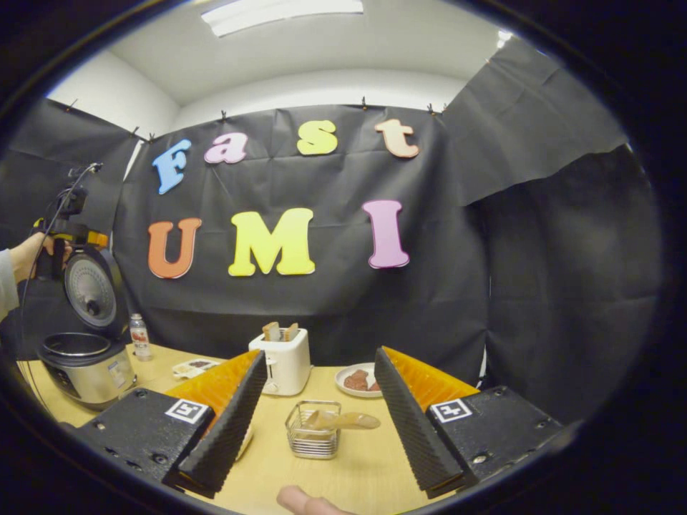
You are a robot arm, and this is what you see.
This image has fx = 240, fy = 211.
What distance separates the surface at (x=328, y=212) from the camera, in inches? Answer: About 38.3 in
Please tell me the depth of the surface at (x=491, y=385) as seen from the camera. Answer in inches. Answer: About 28.2 in
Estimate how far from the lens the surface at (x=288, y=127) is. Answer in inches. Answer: About 40.5 in
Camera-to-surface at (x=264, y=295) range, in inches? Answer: About 35.1 in
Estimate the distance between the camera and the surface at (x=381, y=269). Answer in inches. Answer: About 36.4 in
